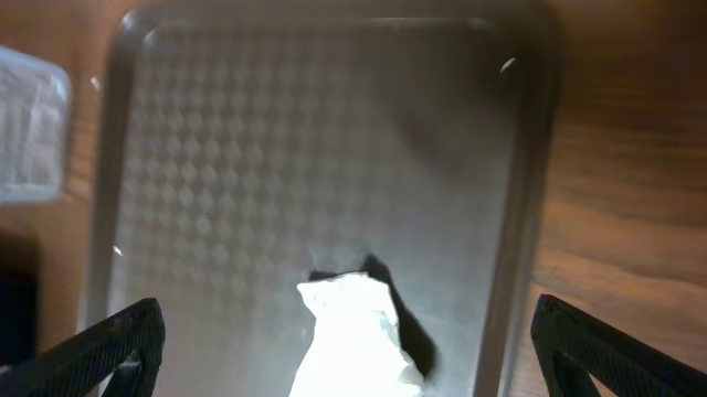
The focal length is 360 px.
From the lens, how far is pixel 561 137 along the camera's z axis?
0.18 metres

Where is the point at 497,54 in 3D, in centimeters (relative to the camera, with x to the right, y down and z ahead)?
(7.6, -7.4, 18.5)

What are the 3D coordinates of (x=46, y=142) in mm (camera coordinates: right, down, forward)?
(-244, -44, 285)

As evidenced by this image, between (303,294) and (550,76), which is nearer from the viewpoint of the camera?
(550,76)

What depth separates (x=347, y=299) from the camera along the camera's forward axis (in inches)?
8.02

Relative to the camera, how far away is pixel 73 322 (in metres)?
0.30

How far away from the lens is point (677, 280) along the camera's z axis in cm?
16.2

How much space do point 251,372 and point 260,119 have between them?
16.8 centimetres

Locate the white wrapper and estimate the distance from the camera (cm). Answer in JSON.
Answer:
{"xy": [354, 335], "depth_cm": 19.3}

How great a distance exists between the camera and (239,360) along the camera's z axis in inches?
9.47

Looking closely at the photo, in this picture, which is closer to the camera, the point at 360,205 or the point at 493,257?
the point at 493,257

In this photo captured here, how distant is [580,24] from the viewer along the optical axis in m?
0.17

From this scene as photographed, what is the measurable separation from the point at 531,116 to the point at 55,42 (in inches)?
15.02

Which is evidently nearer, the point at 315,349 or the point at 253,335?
the point at 315,349

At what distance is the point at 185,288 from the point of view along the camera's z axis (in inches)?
10.09

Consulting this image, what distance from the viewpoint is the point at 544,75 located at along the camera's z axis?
18.0cm

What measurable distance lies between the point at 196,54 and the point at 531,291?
261 mm

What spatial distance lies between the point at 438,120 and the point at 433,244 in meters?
0.07
